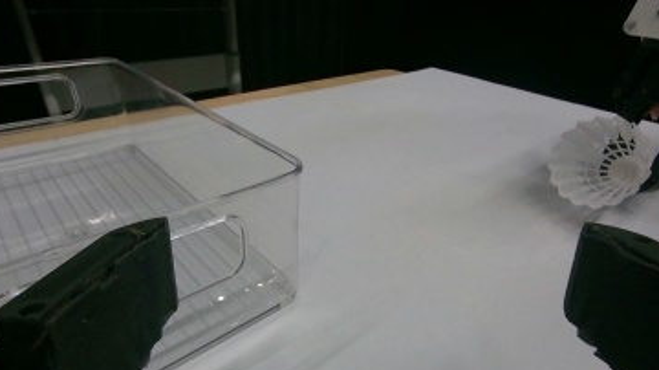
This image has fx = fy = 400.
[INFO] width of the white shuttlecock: 0.076m
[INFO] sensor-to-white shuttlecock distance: 0.303m
